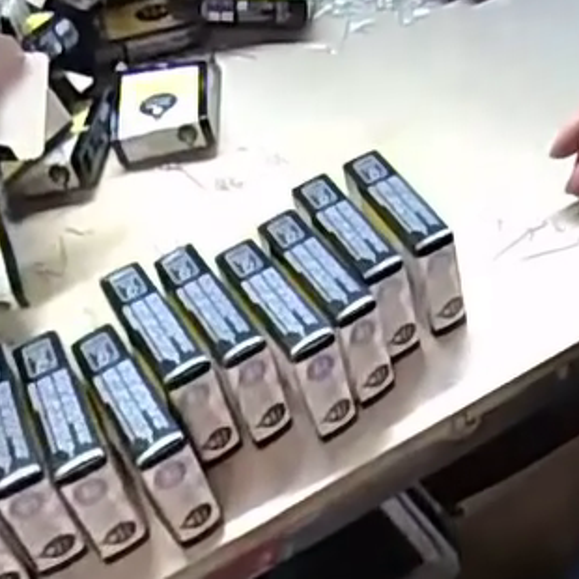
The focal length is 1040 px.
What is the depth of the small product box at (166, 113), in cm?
59.9
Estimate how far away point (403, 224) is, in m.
0.45
